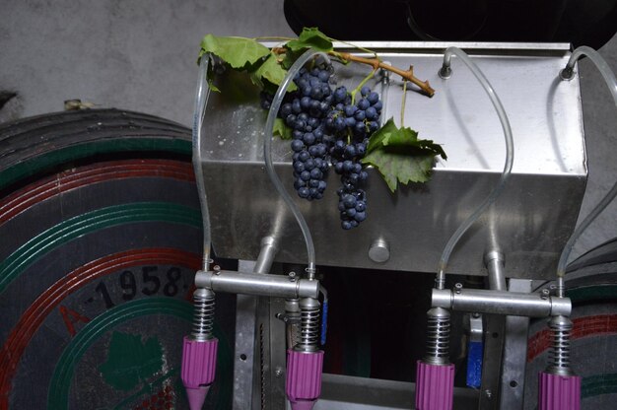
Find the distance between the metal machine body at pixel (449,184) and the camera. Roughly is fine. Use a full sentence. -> From where the picture was taken, the metal machine body at pixel (449,184) is about 97 centimetres away.
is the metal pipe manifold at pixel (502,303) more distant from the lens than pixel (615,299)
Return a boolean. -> False
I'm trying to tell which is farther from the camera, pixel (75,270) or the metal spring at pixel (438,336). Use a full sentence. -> Depth comparison of pixel (75,270) and the metal spring at pixel (438,336): the farther is pixel (75,270).
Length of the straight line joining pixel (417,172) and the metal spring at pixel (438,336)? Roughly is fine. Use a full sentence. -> The metal spring at pixel (438,336) lies at a distance from pixel (417,172) of about 18 centimetres.
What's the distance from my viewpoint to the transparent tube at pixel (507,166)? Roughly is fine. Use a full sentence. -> Relative to the camera, the transparent tube at pixel (507,166) sits at a depth of 93 centimetres.
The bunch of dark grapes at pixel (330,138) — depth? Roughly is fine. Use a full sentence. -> The camera sees the bunch of dark grapes at pixel (330,138) at a depth of 98 centimetres.
